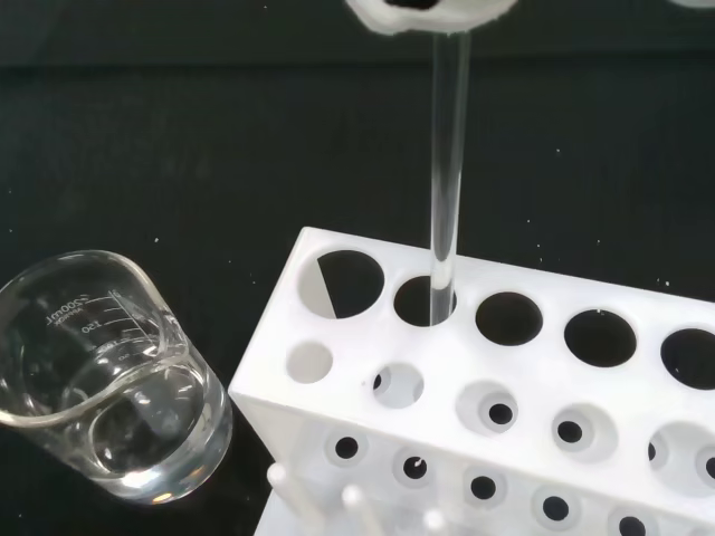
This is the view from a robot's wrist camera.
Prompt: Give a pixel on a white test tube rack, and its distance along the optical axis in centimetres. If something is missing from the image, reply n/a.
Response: <503, 381>, 22cm

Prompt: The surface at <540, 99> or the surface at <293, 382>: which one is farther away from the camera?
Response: Of the two, the surface at <540, 99> and the surface at <293, 382>, the farther is the surface at <540, 99>.

